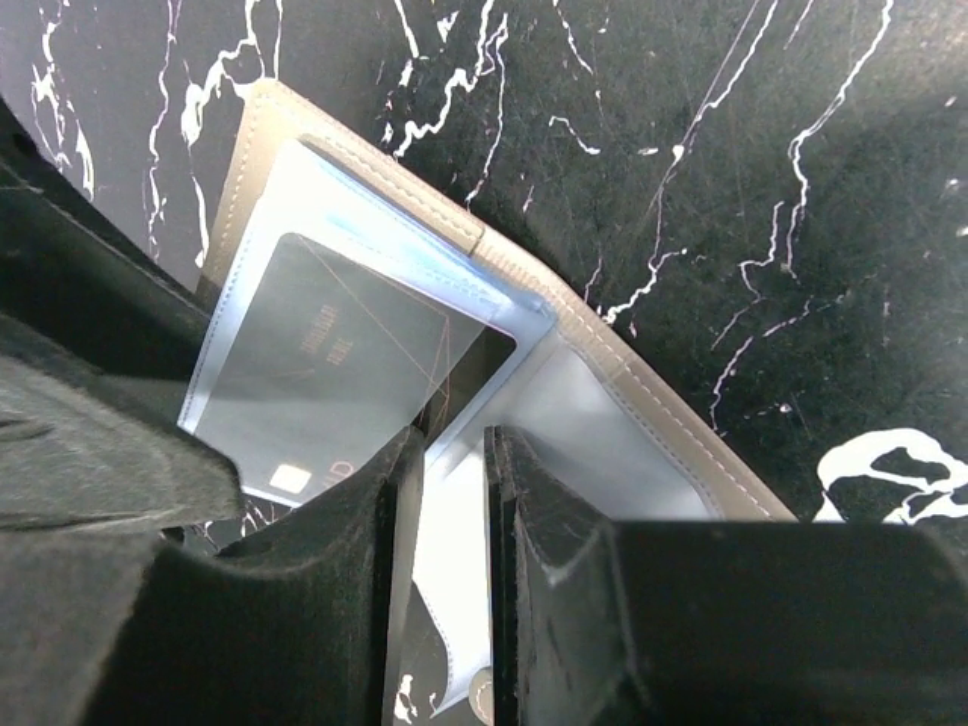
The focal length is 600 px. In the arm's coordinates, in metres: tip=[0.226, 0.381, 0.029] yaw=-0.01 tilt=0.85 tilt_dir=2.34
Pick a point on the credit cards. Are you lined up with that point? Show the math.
Credit cards: pixel (327, 356)
Spot straight below the gripper: (471, 425)
Gap right in the picture ≈ -0.021 m
Gap up in the picture ≈ 0.022 m
Picture right, in the arm's axes = (cos(yaw), sin(yaw)) = (cos(-0.01), sin(-0.01)) = (1.000, -0.010)
Picture up, in the arm's axes = (-sin(yaw), cos(yaw)) = (0.010, 1.000)
Move = gap right * picture right + gap up * picture up = -0.021 * (1.000, -0.010) + 0.022 * (0.010, 1.000) = (-0.021, 0.022) m
Goal = tip + move = (0.226, 0.381) + (-0.021, 0.022) = (0.205, 0.403) m
Length of the move = sqrt((-0.021)^2 + 0.022^2) = 0.030 m
Lined up (within 0.02 m)? 0.030 >= 0.02, so no
